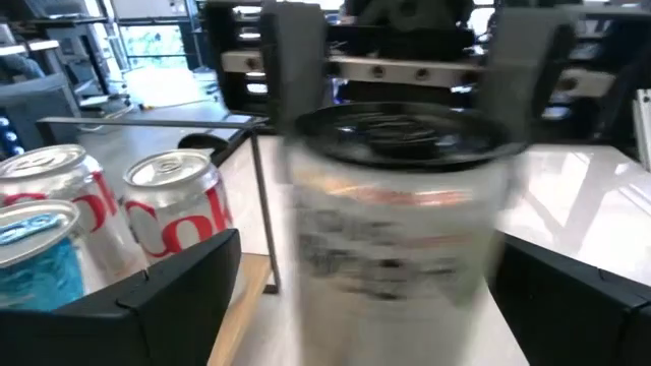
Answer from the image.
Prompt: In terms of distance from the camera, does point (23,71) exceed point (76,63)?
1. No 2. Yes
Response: 1. No

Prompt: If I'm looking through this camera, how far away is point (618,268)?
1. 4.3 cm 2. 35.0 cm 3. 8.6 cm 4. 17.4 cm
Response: 2. 35.0 cm

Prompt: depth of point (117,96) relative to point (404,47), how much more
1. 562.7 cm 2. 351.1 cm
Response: 2. 351.1 cm

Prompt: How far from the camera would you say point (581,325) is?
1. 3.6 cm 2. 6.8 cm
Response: 2. 6.8 cm

